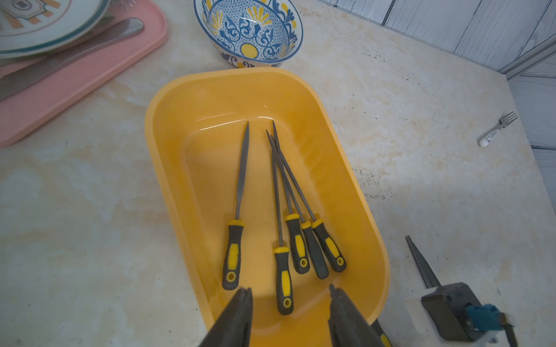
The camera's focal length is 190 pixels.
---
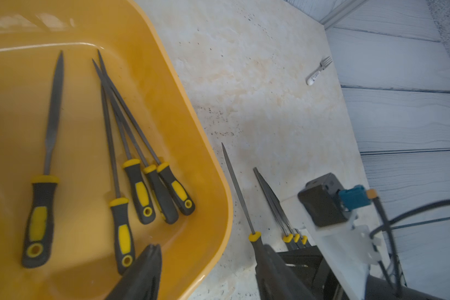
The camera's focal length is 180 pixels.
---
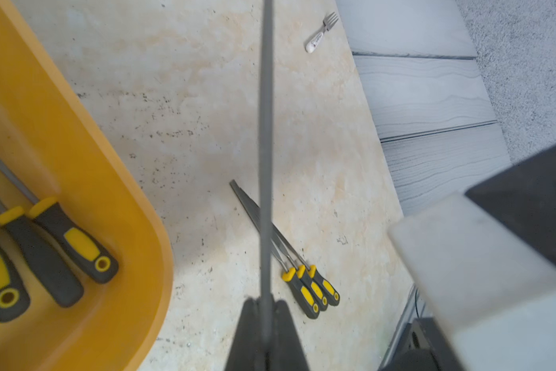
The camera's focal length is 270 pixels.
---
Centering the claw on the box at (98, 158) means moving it 3 in to the left and 1 in up.
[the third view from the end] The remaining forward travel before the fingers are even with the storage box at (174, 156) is 5 in.
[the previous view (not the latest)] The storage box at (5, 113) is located 7 in from the end effector's fingertips.
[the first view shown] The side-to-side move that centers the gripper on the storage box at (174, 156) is 4 in to the left.
